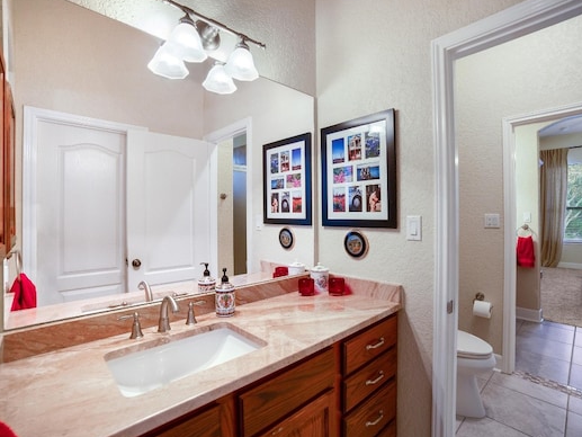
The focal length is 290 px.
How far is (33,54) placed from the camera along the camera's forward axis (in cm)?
103

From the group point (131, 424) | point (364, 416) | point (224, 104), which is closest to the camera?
point (131, 424)

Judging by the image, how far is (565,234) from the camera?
18.8 feet

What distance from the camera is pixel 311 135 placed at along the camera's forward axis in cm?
184

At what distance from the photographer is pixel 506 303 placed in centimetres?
230

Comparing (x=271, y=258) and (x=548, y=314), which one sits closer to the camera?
(x=271, y=258)

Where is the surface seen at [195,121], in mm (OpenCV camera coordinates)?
(-451, -465, 1401)

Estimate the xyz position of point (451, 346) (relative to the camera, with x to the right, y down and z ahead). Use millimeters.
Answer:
(771, 607, 1351)

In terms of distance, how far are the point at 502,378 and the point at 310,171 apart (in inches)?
88.0

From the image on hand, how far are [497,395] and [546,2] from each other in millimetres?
2365

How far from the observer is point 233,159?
160 centimetres

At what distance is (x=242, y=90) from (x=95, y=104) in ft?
2.30

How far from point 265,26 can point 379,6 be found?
64 centimetres

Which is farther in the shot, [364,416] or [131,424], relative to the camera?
[364,416]

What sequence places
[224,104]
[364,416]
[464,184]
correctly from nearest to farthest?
[364,416]
[224,104]
[464,184]

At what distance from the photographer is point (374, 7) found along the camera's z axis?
1563 millimetres

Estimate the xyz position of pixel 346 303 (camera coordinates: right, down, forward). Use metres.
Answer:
(0.29, 0.44, 1.49)

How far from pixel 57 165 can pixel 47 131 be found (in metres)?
0.12

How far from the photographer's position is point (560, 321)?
319 centimetres

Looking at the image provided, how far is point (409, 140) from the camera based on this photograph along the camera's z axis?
1439 mm

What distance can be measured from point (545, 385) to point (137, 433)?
2762 millimetres

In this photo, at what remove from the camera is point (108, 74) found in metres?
1.17

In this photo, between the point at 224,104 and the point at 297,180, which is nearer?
the point at 224,104
